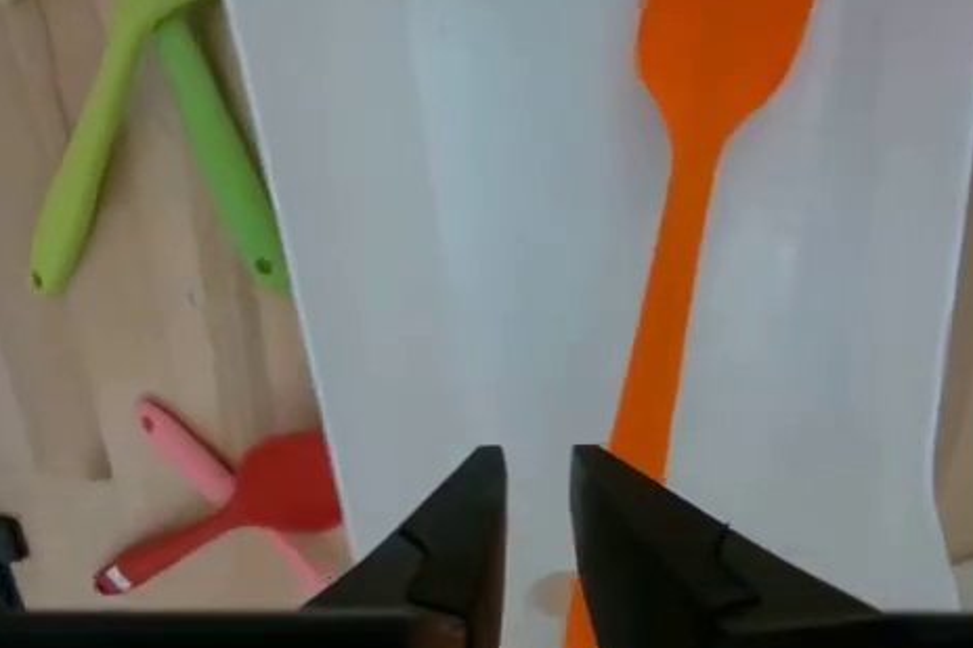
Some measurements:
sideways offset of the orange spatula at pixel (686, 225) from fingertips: Right by 4.2 centimetres
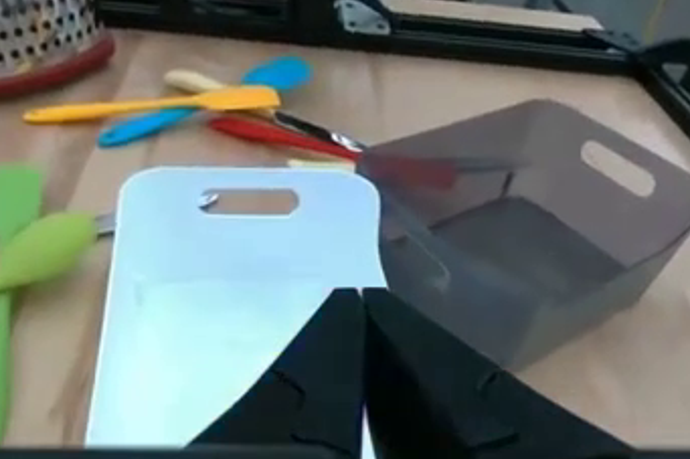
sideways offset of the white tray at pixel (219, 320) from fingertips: Left by 5.3 centimetres
